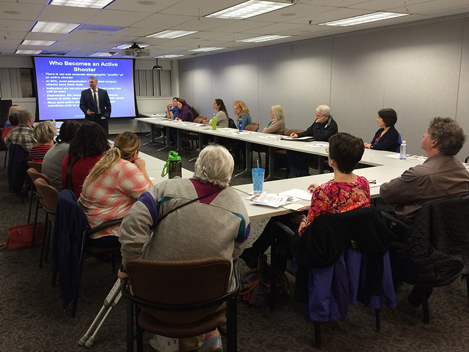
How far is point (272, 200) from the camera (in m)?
2.732
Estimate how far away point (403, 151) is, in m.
4.383
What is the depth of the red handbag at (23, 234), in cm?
365.0
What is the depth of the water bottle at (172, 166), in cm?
298.2
